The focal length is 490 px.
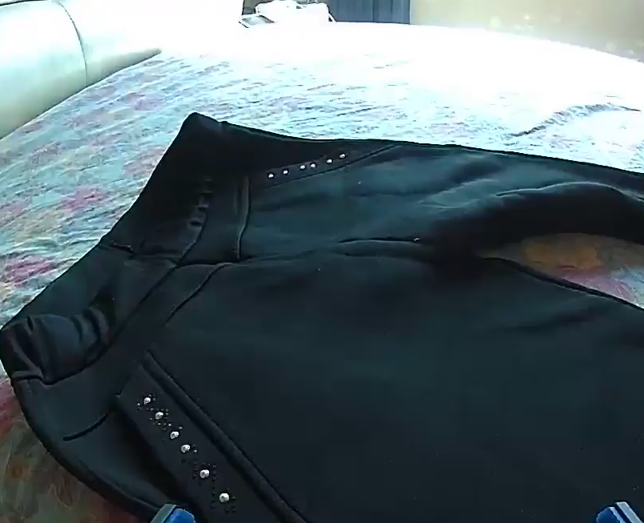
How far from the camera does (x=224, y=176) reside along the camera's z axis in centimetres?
47.6

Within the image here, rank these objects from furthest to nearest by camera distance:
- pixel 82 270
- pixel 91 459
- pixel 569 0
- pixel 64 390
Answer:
pixel 569 0, pixel 82 270, pixel 64 390, pixel 91 459

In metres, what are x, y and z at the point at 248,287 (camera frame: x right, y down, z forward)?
(-0.049, 0.017, 0.328)

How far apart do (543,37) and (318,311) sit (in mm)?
3179

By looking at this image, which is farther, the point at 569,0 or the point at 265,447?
the point at 569,0

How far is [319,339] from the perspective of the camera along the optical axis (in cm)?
28.6

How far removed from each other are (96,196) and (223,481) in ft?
1.349

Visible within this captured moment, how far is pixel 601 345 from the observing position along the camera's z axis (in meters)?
0.274

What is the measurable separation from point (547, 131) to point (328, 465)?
1.923ft

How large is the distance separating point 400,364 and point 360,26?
1427mm

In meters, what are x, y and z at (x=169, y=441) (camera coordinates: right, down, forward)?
(-0.080, 0.087, 0.229)

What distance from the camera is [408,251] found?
1.127ft

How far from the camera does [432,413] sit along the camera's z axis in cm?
23.9

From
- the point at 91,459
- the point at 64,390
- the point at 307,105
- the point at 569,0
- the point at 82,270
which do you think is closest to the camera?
the point at 91,459

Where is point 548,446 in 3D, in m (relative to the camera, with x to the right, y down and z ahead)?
(0.115, 0.092, 0.217)

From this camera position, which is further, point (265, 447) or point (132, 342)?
point (132, 342)

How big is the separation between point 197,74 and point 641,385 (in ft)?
3.229

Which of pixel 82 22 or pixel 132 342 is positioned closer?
pixel 132 342

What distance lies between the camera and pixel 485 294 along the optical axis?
1.039ft

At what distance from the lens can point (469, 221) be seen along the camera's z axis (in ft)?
1.173

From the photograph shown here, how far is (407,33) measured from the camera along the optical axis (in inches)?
52.27

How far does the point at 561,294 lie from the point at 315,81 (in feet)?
2.136

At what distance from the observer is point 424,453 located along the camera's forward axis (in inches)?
8.65
